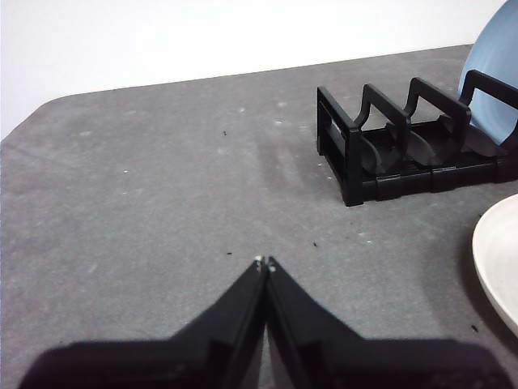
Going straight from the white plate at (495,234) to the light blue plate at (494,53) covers 25.8 centimeters.
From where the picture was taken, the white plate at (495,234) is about 27.8 centimeters away.
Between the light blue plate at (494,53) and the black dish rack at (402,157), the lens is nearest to the black dish rack.
